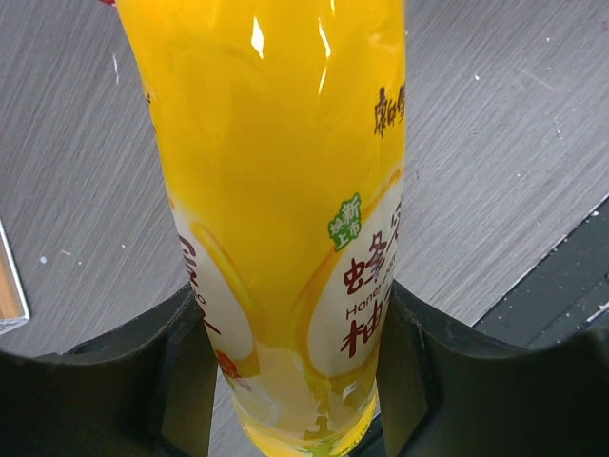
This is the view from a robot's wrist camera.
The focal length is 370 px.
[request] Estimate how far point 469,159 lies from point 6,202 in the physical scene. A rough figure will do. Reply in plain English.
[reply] The distance is about 432 millimeters.
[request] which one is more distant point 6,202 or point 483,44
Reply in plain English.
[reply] Point 6,202 is further.
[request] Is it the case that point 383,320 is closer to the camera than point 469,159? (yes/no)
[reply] yes
